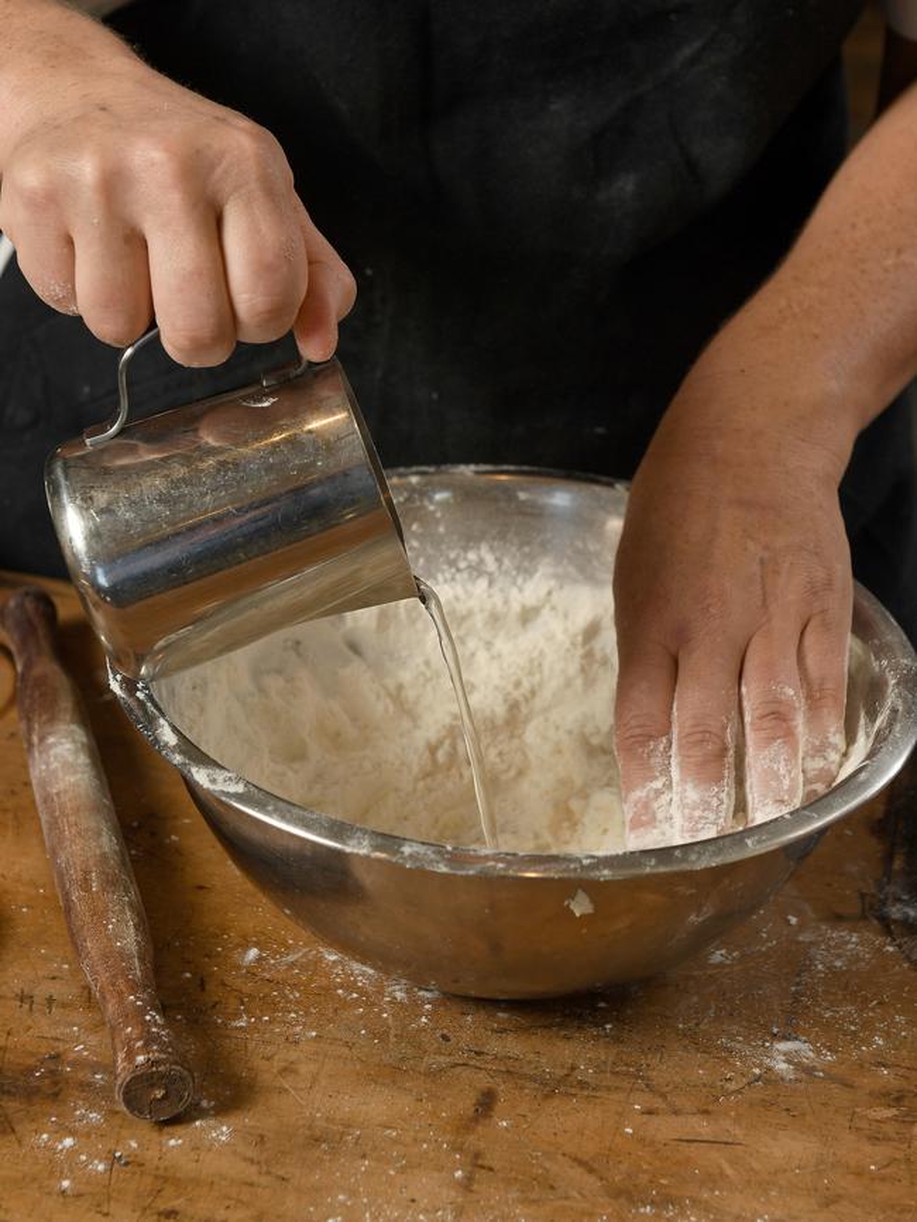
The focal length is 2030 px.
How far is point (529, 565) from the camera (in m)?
0.854
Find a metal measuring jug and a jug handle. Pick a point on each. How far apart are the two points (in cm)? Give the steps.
Metal measuring jug: at (226, 519), depth ≈ 64.5 cm
Jug handle: at (123, 398), depth ≈ 63.9 cm
Offset in the image plane ≈ 5.0 cm
Depth offset = 64.5 - 63.9 = 0.6 cm
Straight-line distance = sqrt(offset in the image plane^2 + depth offset^2) = sqrt(5.0^2 + 0.6^2) = 5.0 cm
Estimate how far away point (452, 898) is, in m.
0.630
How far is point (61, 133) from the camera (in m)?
0.607
